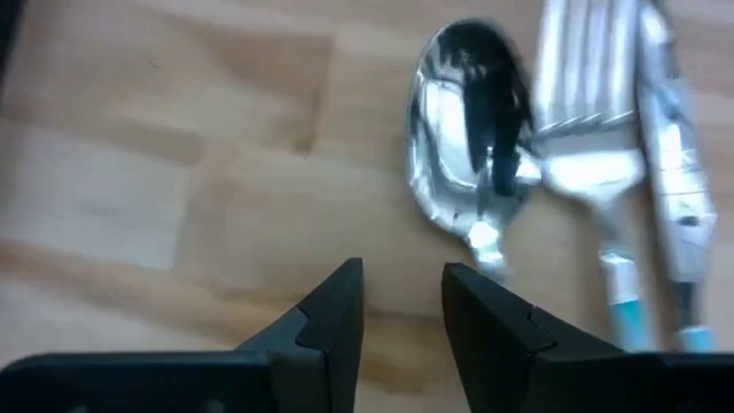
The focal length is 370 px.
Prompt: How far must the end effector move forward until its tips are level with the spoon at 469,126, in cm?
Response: 1 cm

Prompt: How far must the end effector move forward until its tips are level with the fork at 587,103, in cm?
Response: 2 cm

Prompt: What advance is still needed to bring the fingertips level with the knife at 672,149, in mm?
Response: 12 mm

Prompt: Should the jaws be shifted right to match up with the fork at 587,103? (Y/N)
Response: Y

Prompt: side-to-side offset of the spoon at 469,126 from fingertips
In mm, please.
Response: 18 mm to the right

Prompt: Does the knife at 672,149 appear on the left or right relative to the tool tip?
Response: right

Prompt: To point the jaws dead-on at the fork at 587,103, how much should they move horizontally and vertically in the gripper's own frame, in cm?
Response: 5 cm to the right; 5 cm up

